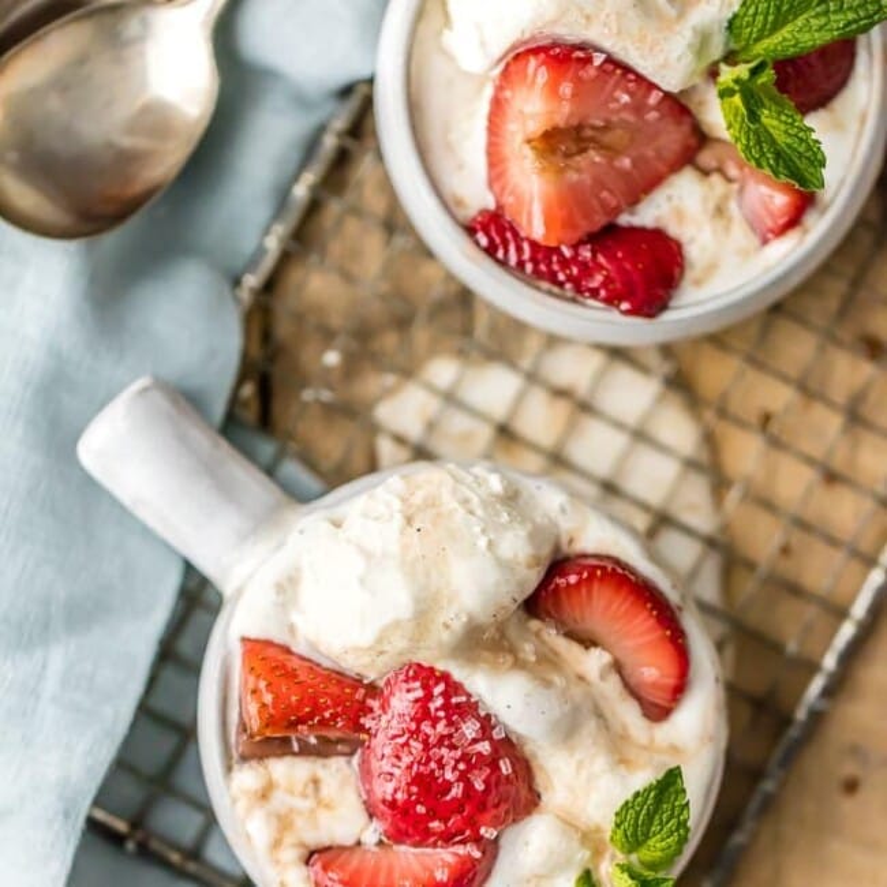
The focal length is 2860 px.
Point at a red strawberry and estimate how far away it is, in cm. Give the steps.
Location: (580, 139)
Edge pixels: (487, 164), (689, 112)
Span in the image = √((689 − 487)² + (164 − 112)²) = 209 px
Real span ≈ 4.6 cm
Distance = focal length × real span ÷ span in the image = 2860 × 4.6 ÷ 209 = 62.9 cm
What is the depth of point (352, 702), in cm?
61.4
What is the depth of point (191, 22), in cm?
66.4
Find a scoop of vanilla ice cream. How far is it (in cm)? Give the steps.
Location: (418, 566)
Edge pixels: (292, 618), (546, 512)
Span in the image = √((546 − 292)² + (618 − 512)²) = 275 px
Real span ≈ 5.9 cm
Distance = focal length × real span ÷ span in the image = 2860 × 5.9 ÷ 275 = 61.4 cm
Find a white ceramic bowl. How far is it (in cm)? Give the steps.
Location: (220, 547)
Edge pixels: (116, 400), (678, 864)
Span in the image = √((678 − 116)² + (864 − 400)²) = 729 px
Real span ≈ 16.1 cm
Distance = focal length × real span ÷ span in the image = 2860 × 16.1 ÷ 729 = 63.2 cm
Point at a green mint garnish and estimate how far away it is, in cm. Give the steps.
Location: (770, 126)
Edge pixels: (725, 66), (818, 190)
Span in the image = √((818 − 725)² + (190 − 66)²) = 155 px
Real span ≈ 3.4 cm
Distance = focal length × real span ÷ span in the image = 2860 × 3.4 ÷ 155 = 62.7 cm
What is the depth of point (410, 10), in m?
0.640
